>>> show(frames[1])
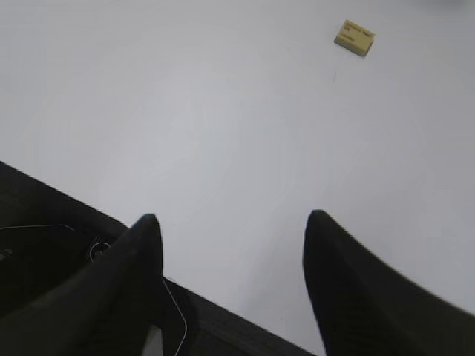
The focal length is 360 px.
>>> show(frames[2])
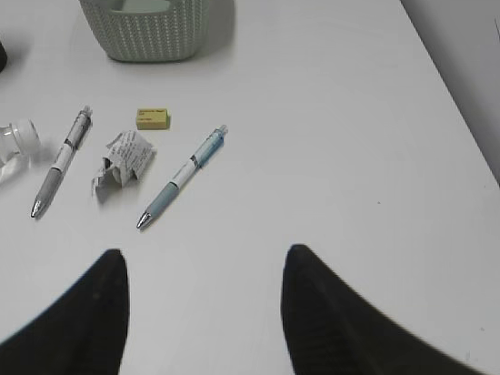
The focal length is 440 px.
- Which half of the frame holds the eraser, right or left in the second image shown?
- left
